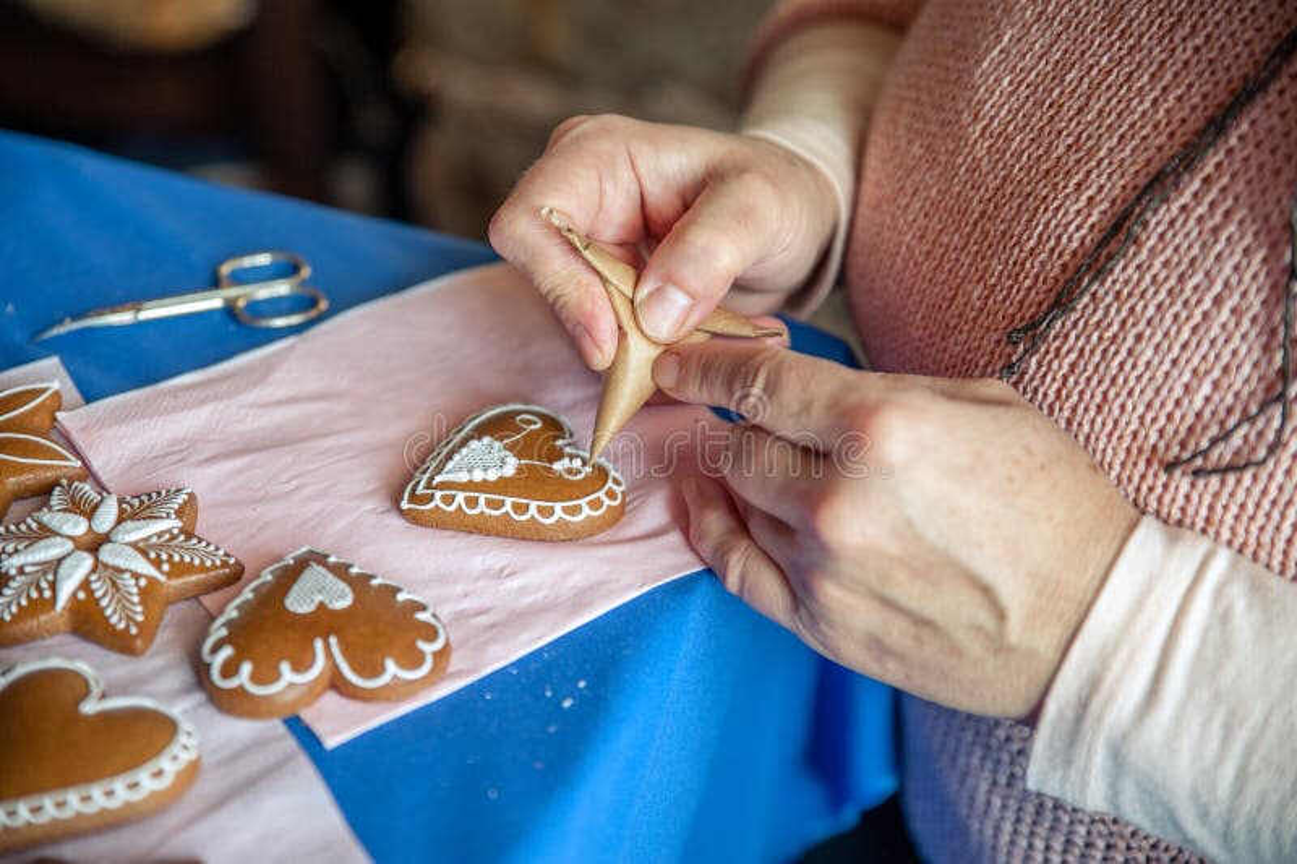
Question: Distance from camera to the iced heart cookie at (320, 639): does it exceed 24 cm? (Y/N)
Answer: Y.

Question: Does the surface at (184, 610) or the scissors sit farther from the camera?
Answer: scissors

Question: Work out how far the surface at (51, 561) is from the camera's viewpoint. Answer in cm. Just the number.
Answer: 39.7

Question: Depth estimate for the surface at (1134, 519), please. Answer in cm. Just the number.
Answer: 40.8

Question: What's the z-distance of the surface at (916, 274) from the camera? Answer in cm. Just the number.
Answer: 47.2

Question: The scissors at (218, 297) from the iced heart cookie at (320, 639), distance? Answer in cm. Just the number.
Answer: 16.4

